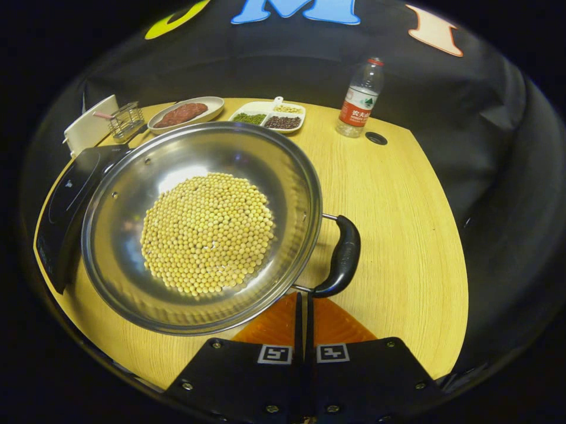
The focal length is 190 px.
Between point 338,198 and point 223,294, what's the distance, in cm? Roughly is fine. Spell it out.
twenty-one centimetres
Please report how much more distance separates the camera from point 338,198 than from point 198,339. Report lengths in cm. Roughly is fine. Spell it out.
thirteen centimetres
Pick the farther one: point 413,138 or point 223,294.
point 413,138
